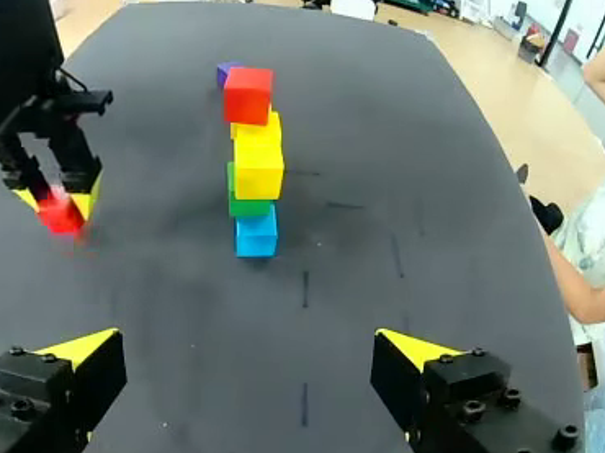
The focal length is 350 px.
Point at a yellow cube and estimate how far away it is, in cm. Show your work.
Pixel: (259, 159)
Opposite edges: (259, 139), (259, 198)
Size in pixels = 198 - 139 = 59 px
True size ≈ 3.9 cm
Distance = focal length * true size / size in pixels = 350 * 3.9 / 59 = 23.1 cm
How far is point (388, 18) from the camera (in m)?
2.584
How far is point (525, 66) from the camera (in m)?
2.532
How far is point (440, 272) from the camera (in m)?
0.273
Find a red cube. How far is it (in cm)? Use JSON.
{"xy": [247, 87], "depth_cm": 21.5}
